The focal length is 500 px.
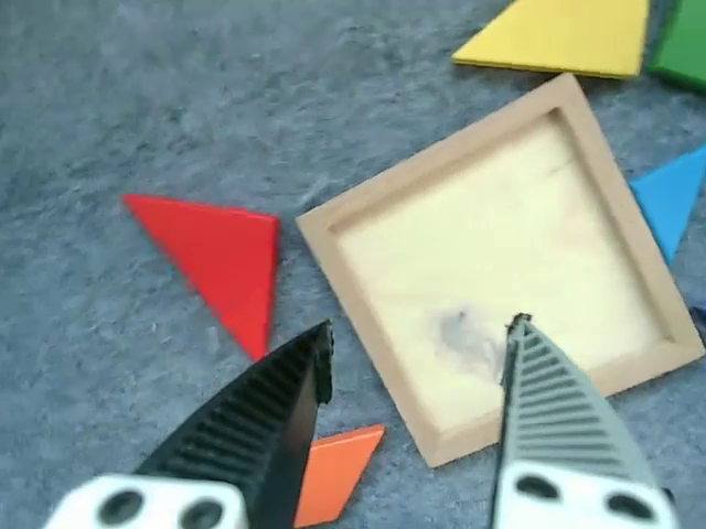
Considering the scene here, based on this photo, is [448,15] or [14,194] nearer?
[448,15]

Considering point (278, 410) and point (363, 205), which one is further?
point (363, 205)

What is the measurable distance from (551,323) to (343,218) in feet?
0.314

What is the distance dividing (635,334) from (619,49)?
11.1 cm

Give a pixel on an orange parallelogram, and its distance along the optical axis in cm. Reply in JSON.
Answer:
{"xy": [337, 475], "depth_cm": 21.9}

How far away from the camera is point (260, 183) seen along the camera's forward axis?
0.212 m

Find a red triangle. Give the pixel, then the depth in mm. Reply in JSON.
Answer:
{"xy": [222, 259], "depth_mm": 210}

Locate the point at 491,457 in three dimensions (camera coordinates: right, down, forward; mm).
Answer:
(61, 84, 219)

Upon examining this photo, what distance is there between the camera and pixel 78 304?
8.97 inches

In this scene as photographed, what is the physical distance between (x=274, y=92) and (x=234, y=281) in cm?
8.1

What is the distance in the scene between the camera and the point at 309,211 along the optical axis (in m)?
0.212

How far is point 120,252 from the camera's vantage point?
0.222 metres

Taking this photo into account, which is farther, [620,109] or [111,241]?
[111,241]

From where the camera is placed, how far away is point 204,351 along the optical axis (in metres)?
0.225

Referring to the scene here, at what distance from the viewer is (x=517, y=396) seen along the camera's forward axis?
0.096 m

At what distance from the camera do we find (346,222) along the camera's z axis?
207 millimetres

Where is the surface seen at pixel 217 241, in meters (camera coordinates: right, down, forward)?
(-0.056, -0.010, 0.210)

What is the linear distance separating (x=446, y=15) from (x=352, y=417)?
0.171m

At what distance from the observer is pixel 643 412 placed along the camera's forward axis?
8.25 inches
